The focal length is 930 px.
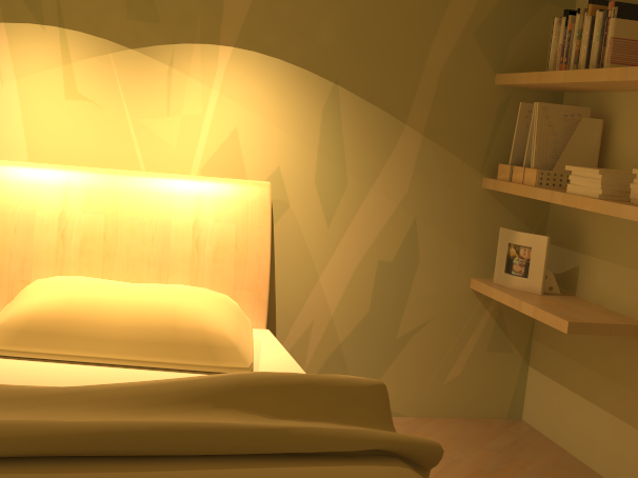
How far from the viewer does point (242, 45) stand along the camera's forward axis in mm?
3350

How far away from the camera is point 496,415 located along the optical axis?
3832mm

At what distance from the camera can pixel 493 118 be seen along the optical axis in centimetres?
364

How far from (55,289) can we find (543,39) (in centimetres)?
208

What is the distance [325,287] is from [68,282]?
3.46 feet

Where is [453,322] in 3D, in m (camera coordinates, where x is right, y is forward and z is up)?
(0.53, 3.72, -0.33)

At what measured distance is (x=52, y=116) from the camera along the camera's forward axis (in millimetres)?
3215

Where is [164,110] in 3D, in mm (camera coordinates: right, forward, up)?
(-550, 3310, 460)

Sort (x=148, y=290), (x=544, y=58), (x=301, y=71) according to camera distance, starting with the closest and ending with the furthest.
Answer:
(x=148, y=290)
(x=301, y=71)
(x=544, y=58)

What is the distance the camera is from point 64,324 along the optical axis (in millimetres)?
2651

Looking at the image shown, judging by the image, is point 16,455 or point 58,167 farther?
point 58,167

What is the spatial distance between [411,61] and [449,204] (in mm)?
571

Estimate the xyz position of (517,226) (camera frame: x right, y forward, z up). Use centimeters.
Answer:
(79, 373, 5)

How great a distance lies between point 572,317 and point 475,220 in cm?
72

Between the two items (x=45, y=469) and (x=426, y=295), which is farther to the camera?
(x=426, y=295)

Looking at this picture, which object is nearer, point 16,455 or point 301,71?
point 16,455

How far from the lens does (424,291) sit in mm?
3670

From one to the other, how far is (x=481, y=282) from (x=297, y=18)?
48.1 inches

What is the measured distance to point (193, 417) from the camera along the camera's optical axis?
2151mm

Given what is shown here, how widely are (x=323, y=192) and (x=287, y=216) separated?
0.54ft

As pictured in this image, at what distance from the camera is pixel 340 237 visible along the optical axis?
3.55 meters

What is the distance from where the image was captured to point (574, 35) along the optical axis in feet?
10.5

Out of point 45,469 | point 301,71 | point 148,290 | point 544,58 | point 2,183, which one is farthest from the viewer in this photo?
point 544,58
